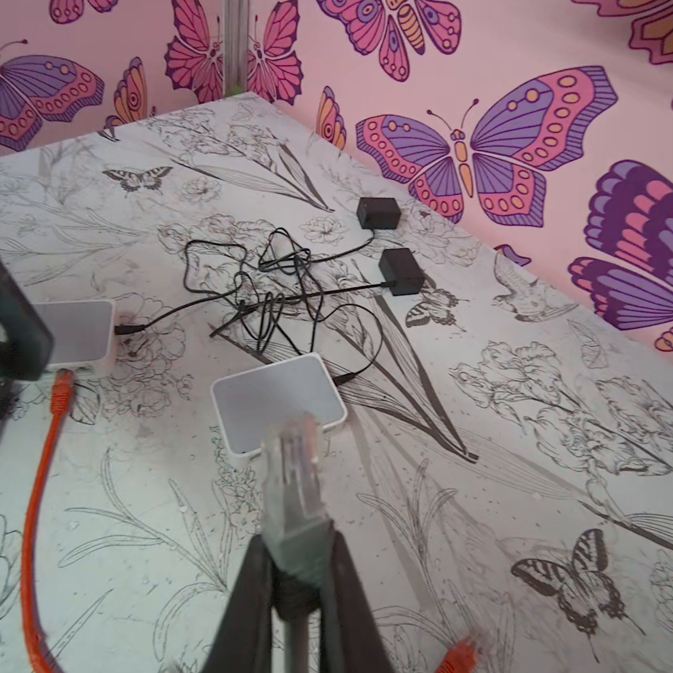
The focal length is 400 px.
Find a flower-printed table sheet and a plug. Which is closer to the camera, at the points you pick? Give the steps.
Flower-printed table sheet: pixel (561, 505), depth ≈ 33.2 cm
Plug: pixel (400, 268), depth ≈ 45.3 cm
Compare the depths: 33.2 < 45.3
Closer: flower-printed table sheet
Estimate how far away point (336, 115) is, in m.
0.661
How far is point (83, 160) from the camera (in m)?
0.552
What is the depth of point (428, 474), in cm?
33.3
